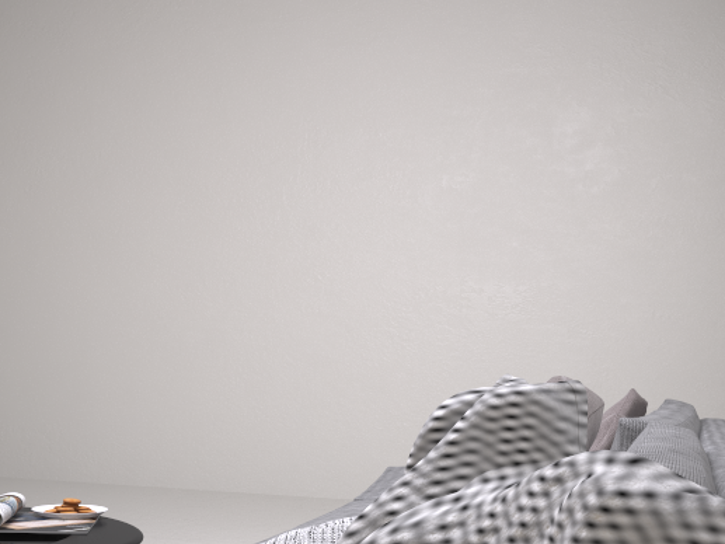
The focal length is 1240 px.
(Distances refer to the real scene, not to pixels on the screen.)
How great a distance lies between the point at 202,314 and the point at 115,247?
0.69m

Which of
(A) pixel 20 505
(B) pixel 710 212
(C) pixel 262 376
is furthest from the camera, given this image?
(C) pixel 262 376

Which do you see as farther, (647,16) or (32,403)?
(32,403)

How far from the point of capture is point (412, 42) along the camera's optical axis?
7397mm

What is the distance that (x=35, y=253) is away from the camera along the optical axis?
7917mm

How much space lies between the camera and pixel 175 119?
774 centimetres

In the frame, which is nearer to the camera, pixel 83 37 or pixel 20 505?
pixel 20 505

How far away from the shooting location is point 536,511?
0.92 m

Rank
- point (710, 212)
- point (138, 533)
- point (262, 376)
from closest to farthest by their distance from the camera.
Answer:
point (138, 533)
point (710, 212)
point (262, 376)

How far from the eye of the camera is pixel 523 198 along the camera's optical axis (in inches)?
282

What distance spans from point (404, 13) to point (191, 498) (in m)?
3.06

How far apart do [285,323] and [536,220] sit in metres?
1.61

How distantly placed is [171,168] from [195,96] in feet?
1.51

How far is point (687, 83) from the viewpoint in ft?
22.8

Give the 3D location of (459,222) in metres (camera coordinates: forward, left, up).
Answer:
(7.24, -0.56, 0.29)

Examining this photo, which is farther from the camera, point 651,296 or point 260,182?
point 260,182

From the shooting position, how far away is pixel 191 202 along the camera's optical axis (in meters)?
7.68

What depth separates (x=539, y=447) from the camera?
1.10m

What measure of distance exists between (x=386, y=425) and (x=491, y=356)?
74 cm

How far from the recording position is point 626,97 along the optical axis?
23.1 ft

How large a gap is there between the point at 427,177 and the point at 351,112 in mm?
601

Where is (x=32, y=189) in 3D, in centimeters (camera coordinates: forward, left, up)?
(795, 201, 49)

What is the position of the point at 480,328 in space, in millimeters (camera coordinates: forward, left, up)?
(7163, -681, -328)
